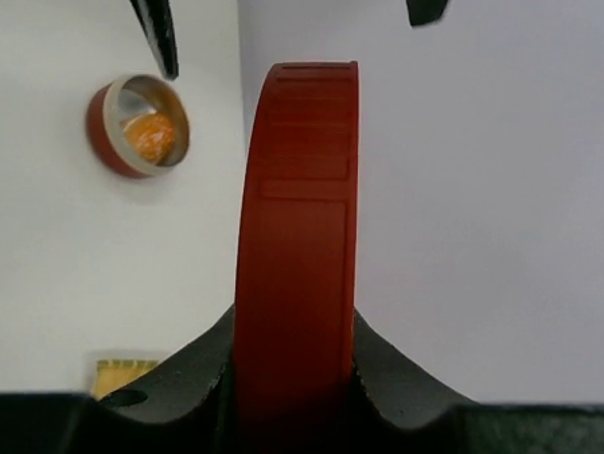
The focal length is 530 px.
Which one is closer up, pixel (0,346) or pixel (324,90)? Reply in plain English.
The nearer to the camera, of pixel (0,346) and pixel (324,90), is pixel (324,90).
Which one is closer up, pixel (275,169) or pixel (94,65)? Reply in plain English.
The nearer to the camera, of pixel (275,169) and pixel (94,65), is pixel (275,169).
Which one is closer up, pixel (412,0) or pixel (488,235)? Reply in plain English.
The nearer to the camera, of pixel (412,0) and pixel (488,235), is pixel (412,0).
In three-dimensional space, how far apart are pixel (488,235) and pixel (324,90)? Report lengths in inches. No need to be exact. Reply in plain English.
From pixel (488,235) to pixel (324,90) it is 22 in.
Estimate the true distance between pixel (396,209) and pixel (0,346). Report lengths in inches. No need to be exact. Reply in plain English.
The straight-line distance between pixel (396,209) and pixel (0,346) is 18 in.
